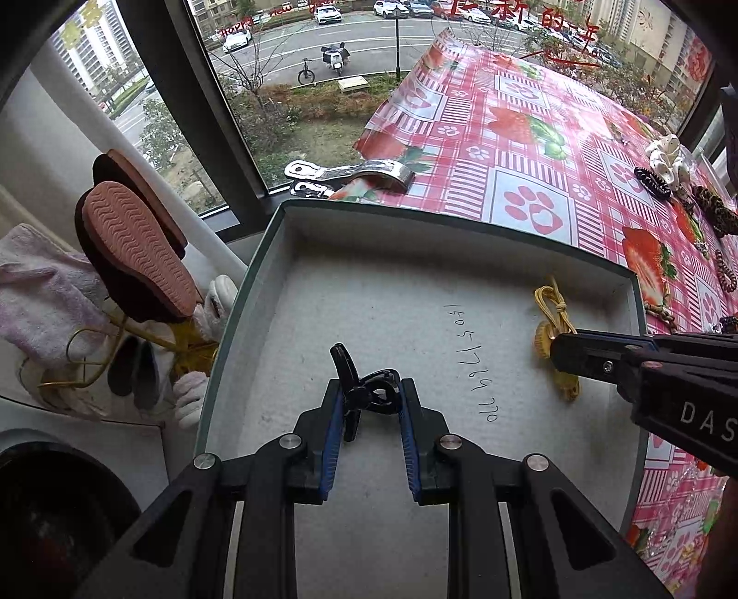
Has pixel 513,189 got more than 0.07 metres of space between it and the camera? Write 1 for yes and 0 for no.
1
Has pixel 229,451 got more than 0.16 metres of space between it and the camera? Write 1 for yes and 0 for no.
0
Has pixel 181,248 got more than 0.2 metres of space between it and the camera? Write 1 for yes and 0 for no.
1
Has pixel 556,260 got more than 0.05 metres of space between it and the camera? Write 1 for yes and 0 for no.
1
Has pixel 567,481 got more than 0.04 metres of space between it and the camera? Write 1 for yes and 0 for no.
1
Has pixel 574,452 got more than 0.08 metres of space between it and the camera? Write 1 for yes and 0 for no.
1
